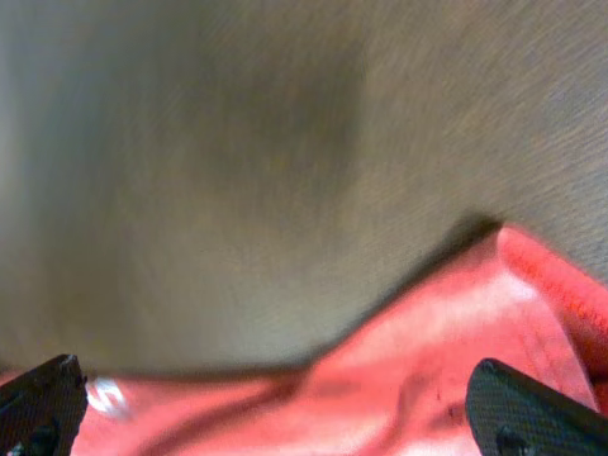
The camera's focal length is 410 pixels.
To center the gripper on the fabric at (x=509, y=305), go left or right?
right
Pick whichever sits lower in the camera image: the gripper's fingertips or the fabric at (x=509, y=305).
the gripper's fingertips
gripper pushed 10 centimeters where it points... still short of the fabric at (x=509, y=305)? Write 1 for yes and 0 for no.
0
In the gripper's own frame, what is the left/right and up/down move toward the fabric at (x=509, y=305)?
right 9.3 centimeters; down 2.6 centimeters
